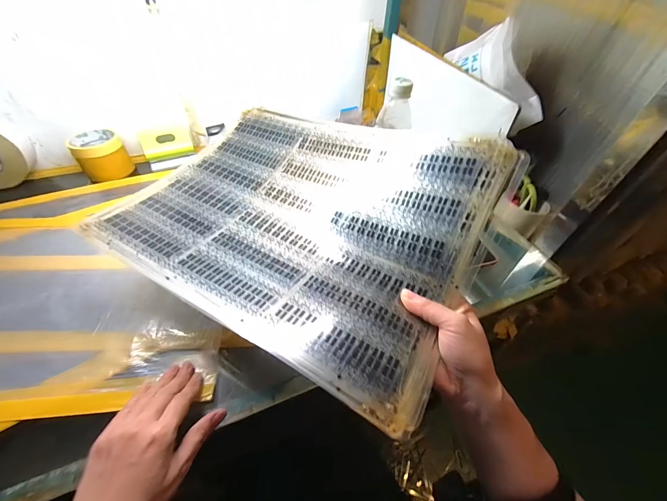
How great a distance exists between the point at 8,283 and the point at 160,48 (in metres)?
0.569

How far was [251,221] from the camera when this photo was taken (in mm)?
367

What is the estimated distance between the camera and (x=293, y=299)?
280 millimetres

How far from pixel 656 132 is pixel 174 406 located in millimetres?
616

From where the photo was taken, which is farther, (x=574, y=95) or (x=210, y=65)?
(x=210, y=65)

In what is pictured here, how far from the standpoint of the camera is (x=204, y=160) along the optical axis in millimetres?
445

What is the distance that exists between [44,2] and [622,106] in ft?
3.337

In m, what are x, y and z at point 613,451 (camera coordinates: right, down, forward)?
(0.885, 0.635, 0.897)

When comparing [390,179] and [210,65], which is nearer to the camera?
[390,179]

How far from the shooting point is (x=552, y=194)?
1.784ft

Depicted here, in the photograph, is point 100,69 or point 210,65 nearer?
point 100,69

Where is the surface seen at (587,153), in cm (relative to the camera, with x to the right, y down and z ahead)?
(42.4, -16.2, 47.4)

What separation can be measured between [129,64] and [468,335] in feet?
2.809

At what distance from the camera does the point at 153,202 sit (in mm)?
385

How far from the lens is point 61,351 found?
383 millimetres

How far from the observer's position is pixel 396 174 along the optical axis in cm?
34.5

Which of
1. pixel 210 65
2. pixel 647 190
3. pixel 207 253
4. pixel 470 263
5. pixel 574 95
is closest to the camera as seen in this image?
pixel 470 263

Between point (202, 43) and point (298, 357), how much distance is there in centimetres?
81.2

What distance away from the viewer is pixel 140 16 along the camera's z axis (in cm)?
61.4

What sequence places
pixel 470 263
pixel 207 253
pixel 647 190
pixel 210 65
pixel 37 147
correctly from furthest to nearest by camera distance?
pixel 210 65, pixel 37 147, pixel 647 190, pixel 207 253, pixel 470 263

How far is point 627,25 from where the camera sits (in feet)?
1.326

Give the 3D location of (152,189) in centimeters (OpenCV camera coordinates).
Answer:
(-26.0, -8.8, 40.8)

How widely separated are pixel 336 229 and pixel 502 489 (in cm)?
29.9
